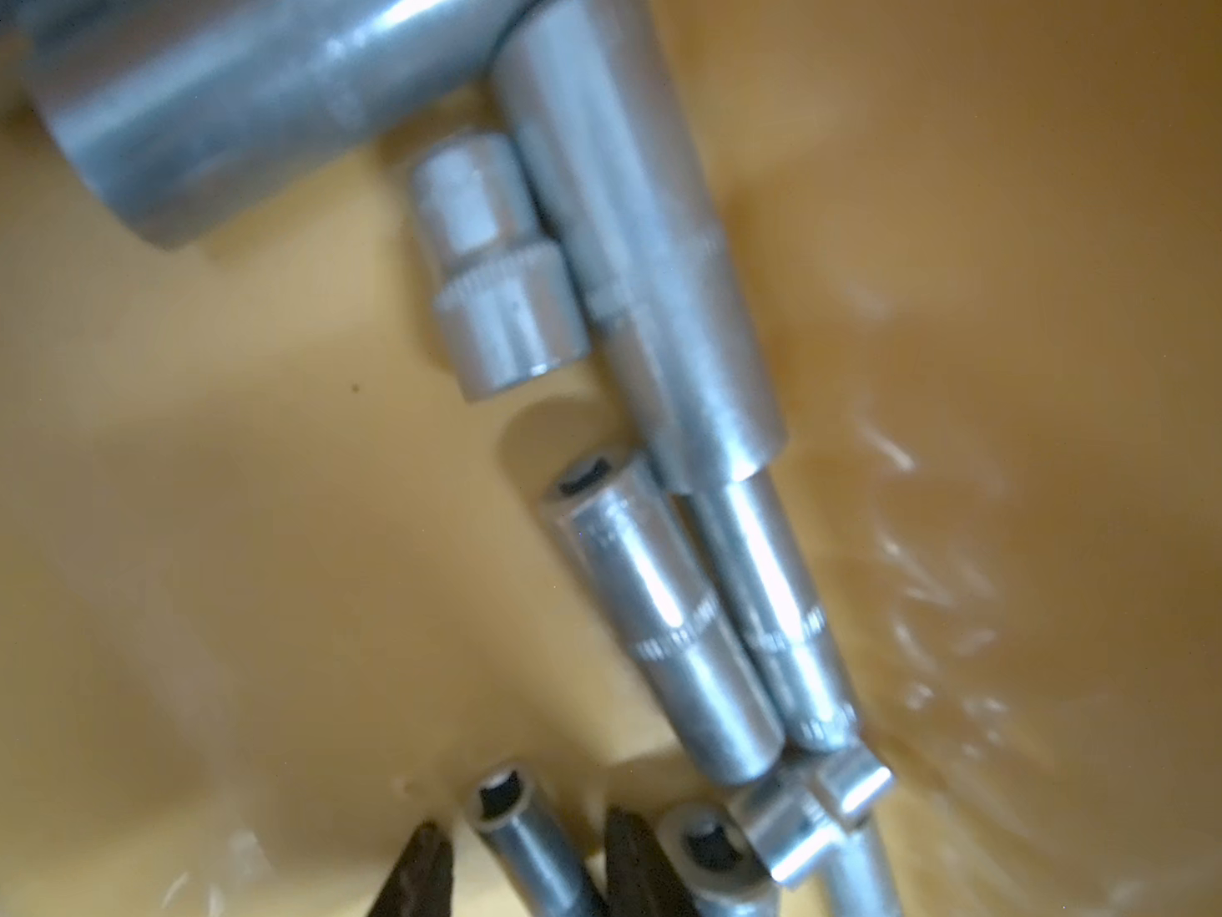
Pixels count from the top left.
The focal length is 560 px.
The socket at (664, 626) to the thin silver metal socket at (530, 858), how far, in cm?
Somewhere around 4.0 cm.
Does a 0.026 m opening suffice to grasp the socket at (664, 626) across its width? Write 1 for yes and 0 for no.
1
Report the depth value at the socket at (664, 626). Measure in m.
Maybe 0.077 m.
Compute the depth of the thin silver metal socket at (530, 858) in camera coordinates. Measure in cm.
Close to 8.5 cm.
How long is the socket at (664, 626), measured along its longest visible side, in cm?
Looks like 5.0 cm.
